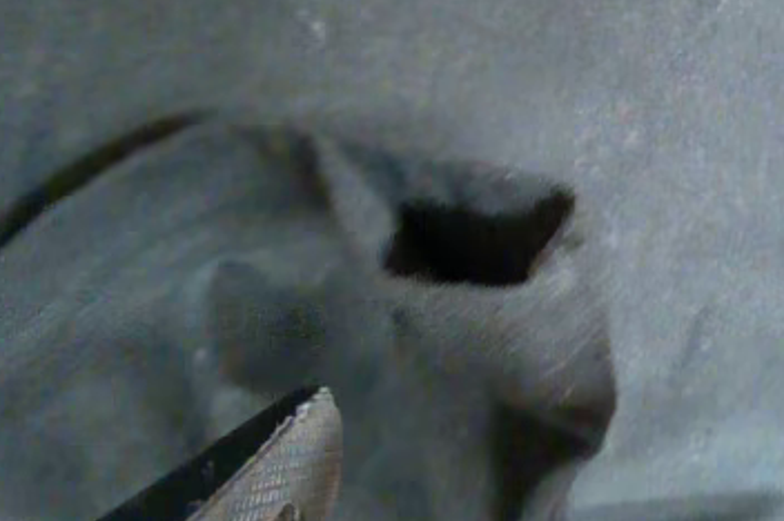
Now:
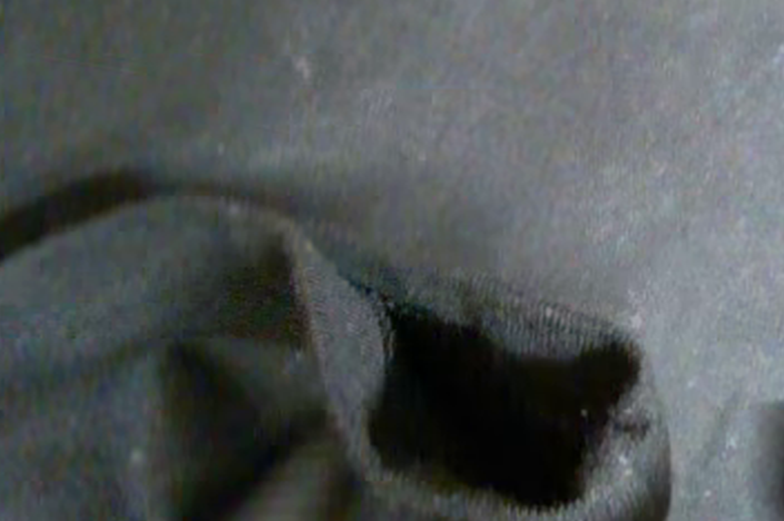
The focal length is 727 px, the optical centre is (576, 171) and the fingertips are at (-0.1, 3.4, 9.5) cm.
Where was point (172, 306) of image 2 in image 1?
[224, 221]
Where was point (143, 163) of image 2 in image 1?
[196, 110]
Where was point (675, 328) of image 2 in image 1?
[648, 248]
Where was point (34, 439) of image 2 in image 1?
[123, 334]
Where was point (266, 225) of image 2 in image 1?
[295, 131]
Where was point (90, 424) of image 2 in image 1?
[164, 323]
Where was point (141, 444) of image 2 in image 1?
[203, 343]
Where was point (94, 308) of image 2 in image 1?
[165, 221]
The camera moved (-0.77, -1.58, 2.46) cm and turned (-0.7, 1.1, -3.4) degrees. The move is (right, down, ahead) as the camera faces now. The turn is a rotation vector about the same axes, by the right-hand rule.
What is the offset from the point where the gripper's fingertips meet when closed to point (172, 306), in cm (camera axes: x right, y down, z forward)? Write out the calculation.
Match in image 1: (224, 221)
Lens distortion: small
With the camera's turn undone = (224, 221) rotated by (0.7, -1.1, 3.4) degrees = (205, 191)
Shift in y = 191 - 306 = -115 px
Pixels from centre = 191 - 171 = 20 px
Depth = (focal length × move down - pixels from centre × move ahead) / shift = (727 × (-1.58) - 20 × 2.46) / (-115) = (-1148.66 - 49.2) / (-115) = -1197.86 / (-115) = 10.4 cm
Right of the camera = (x - centre x) × depth / focal length = (172 - 576) × 10.4 / 727 = -5.8 cm
Down from the camera = (y - centre y) × depth / focal length = (306 - 171) × 10.4 / 727 = 1.9 cm
From the fingertips = (right, down, depth) - fingertips = (-5.8, 1.9, 10.4) - (-0.1, 3.4, 9.5) = (-5.7, -1.5, 0.9) cm
Would closing now pinch that exact spot? no
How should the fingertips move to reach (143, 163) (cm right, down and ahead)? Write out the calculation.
Match in image 1: (196, 110)
Lens distortion: small
With the camera's turn undone = (196, 110) rotated by (0.7, -1.1, 3.4) degrees = (182, 77)
Shift in y = 77 - 163 = -86 px
Pixels from centre = 77 - 171 = -94 px
Depth = (focal length × move down - pixels from centre × move ahead) / shift = (727 × (-1.58) - (-94) × 2.46) / (-86) = (-1148.66 - (-231.24)) / (-86) = -917.42 / (-86) = 10.7 cm
Right of the camera = (x - centre x) × depth / focal length = (143 - 576) × 10.7 / 727 = -6.4 cm
Down from the camera = (y - centre y) × depth / focal length = (163 - 171) × 10.7 / 727 = -0.1 cm
From the fingertips = (right, down, depth) - fingertips = (-6.4, -0.1, 10.7) - (-0.1, 3.4, 9.5) = (-6.3, -3.5, 1.2) cm
Would closing now pinch that exact spot? no
